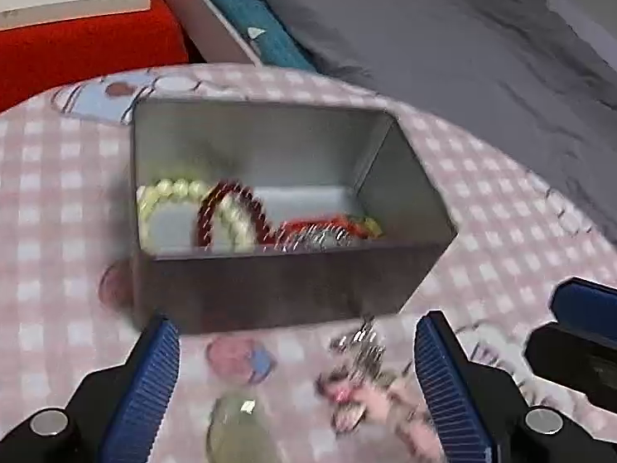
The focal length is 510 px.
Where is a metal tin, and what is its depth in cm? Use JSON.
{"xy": [309, 159], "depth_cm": 29.5}
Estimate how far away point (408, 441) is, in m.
0.22
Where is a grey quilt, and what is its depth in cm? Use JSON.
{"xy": [415, 13], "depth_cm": 105.8}
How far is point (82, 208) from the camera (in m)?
0.26
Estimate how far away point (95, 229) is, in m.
0.26
